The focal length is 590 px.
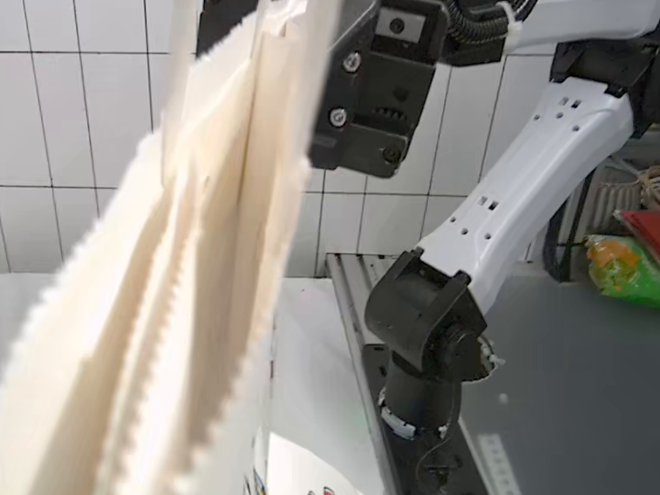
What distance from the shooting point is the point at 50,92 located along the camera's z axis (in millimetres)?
654

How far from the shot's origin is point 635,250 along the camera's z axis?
0.82m

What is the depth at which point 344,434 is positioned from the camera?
577 mm

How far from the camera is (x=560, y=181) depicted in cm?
50.8

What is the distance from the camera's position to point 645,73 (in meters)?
0.50

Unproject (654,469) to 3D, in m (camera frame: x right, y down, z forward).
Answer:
(0.274, 0.184, 0.589)

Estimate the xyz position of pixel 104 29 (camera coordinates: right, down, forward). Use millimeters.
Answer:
(-260, -236, 639)

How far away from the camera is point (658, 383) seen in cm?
69.2

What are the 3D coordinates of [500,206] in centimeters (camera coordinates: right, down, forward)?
(12.7, -3.0, 50.9)

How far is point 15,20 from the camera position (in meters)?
0.61

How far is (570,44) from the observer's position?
504 millimetres

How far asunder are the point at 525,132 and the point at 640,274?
0.36 m

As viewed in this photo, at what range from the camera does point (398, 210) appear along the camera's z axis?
0.81 m

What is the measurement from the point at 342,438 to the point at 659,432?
0.30 metres
